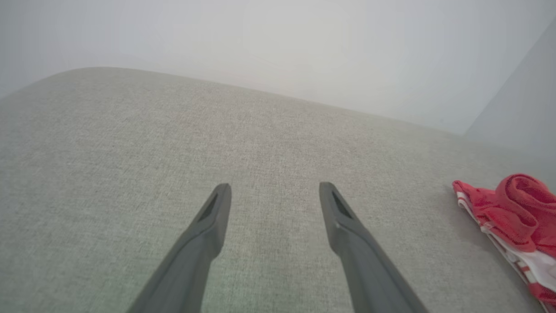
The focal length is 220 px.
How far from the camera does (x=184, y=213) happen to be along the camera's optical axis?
0.166 meters

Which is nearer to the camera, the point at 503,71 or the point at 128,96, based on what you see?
the point at 128,96

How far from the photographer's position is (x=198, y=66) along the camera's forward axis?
564 mm

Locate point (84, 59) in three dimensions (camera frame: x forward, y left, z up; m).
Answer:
(0.539, 0.475, 0.238)

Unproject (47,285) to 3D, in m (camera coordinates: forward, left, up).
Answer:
(0.116, 0.132, -0.074)

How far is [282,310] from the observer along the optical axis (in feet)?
0.425

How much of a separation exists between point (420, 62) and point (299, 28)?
0.318 metres

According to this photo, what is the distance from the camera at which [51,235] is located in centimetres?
13.7

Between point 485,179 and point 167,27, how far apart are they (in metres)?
0.658

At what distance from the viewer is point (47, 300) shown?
0.111 metres

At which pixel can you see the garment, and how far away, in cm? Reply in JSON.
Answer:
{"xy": [515, 209], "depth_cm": 17.2}

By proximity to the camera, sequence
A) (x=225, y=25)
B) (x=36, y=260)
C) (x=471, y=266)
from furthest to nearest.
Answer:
1. (x=225, y=25)
2. (x=471, y=266)
3. (x=36, y=260)

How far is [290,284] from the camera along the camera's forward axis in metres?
0.141

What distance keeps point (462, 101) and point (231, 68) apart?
0.643 metres

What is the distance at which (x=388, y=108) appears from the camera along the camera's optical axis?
63.2 centimetres

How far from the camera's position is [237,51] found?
546mm

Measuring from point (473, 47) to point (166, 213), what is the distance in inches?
29.27

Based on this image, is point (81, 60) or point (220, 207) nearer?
point (220, 207)
